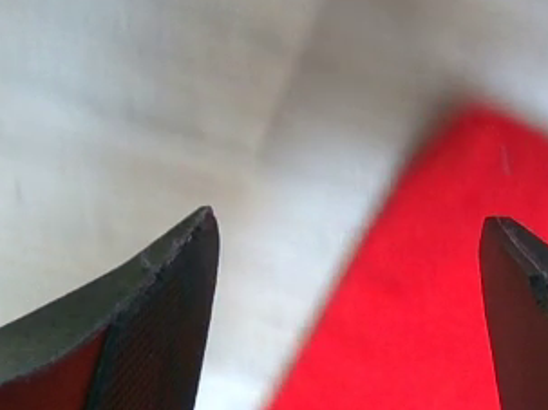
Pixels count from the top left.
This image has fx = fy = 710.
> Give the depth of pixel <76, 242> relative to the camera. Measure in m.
~0.189m
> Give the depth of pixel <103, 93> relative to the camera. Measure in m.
~0.168m
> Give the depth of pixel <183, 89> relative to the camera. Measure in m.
~0.165m
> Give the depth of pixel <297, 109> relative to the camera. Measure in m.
~0.164m
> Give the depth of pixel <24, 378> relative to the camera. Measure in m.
~0.068m
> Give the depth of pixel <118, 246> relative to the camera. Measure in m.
~0.189m
